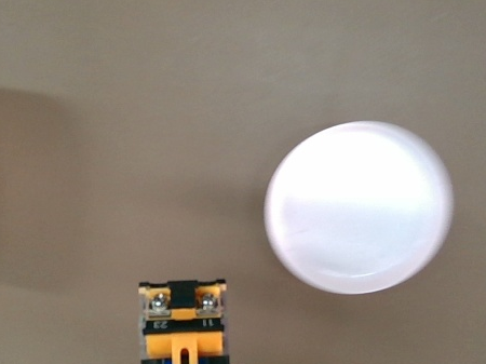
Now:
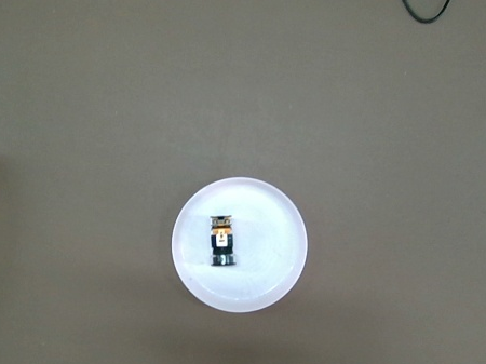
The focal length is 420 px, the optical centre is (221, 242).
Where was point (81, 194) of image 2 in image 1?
[157, 145]
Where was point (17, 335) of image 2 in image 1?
[92, 303]
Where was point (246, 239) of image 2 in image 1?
[362, 202]
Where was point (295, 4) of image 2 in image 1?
out of view
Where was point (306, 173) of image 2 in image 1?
[452, 114]
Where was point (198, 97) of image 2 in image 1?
[306, 11]
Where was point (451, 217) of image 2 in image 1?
out of view
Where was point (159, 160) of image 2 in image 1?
[252, 99]
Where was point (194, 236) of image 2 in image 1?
[296, 197]
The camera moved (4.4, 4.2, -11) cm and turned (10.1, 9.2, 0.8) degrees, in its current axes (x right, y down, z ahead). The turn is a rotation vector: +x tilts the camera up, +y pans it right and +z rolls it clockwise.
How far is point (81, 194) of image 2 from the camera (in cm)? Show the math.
In image 1: (157, 145)
Lens distortion: small
With the camera's turn undone = (157, 145) rotated by (-10.1, -9.2, -0.8) degrees = (87, 220)
Shift in y = 220 - 194 = 26 px
Pixels from centre = 220 - 242 = -22 px
Depth = (focal length × move down - pixels from centre × move ahead) / shift = (420 × 4.2 - (-22) × (-11)) / 26 = (1764 - 242) / 26 = 1522 / 26 = 58.5 cm
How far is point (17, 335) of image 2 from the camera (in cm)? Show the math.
In image 1: (92, 303)
Lens distortion: small
With the camera's turn undone = (92, 303) rotated by (-10.1, -9.2, -0.8) degrees = (7, 391)
Shift in y = 391 - 335 = 56 px
Pixels from centre = 391 - 242 = 149 px
Depth = (focal length × move down - pixels from centre × move ahead) / shift = (420 × 4.2 - 149 × (-11)) / 56 = (1764 - (-1639)) / 56 = 3403 / 56 = 60.8 cm
